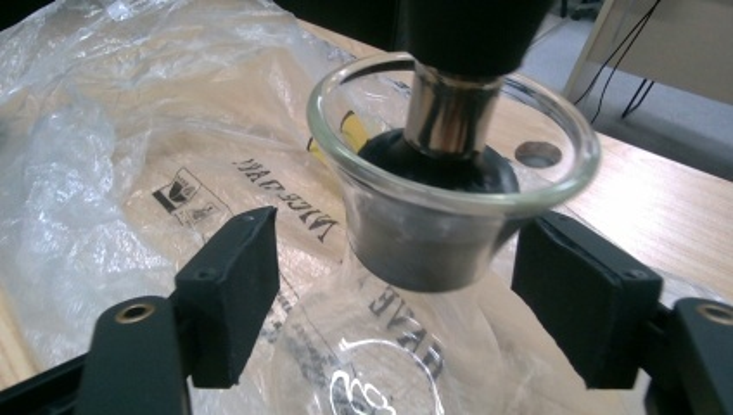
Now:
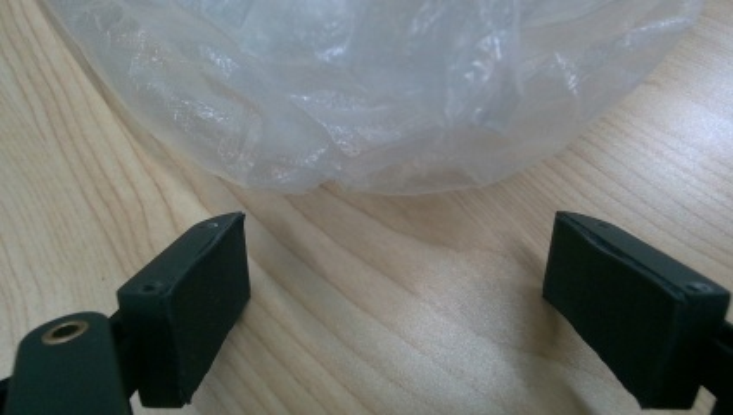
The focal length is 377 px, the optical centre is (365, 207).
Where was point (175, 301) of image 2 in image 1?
on the gripper
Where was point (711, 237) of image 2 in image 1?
out of view
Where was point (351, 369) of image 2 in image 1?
out of view
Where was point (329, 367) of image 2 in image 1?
out of view
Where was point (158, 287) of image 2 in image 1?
on the gripper
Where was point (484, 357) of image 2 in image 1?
out of view
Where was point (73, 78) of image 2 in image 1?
out of view
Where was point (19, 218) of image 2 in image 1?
out of view
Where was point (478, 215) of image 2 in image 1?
out of view
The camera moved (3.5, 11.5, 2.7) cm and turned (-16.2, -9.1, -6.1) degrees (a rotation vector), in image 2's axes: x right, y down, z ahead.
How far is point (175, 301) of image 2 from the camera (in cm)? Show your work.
Same point in image 1: it moves with the camera, so can't triangulate
Depth ≈ 6.0 cm
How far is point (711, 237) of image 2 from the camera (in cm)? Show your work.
Same point in image 1: out of view, so can't triangulate
Depth ≈ 10.7 cm
